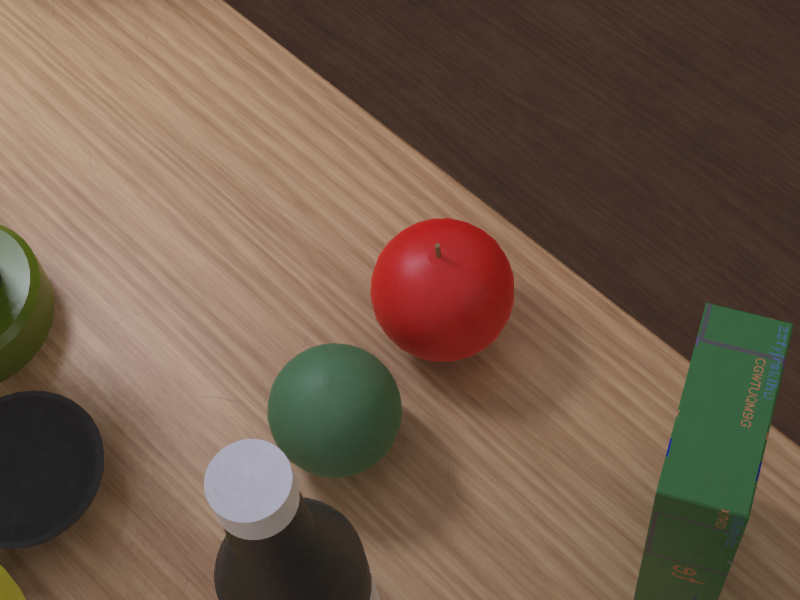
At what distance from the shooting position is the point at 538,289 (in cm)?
76.2

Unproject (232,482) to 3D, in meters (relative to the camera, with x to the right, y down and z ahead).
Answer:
(-0.056, 0.061, 0.472)

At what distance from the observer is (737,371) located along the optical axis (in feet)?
1.767

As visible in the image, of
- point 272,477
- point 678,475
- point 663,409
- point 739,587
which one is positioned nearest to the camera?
point 272,477

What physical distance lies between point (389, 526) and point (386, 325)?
0.101m

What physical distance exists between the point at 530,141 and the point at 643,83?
0.149m

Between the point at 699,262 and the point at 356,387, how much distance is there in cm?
87.1

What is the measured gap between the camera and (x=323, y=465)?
0.679 metres

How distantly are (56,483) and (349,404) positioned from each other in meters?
0.169

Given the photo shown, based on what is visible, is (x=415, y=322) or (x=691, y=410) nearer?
(x=691, y=410)

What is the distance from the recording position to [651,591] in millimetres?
614

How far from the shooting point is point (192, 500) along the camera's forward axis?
71.9 centimetres

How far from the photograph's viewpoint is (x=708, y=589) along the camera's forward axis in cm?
58.9

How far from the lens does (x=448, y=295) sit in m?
0.692

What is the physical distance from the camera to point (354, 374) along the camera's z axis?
2.214 ft

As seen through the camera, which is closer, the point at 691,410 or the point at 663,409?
the point at 691,410

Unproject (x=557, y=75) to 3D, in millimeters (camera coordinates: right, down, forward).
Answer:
(179, -256, 1605)
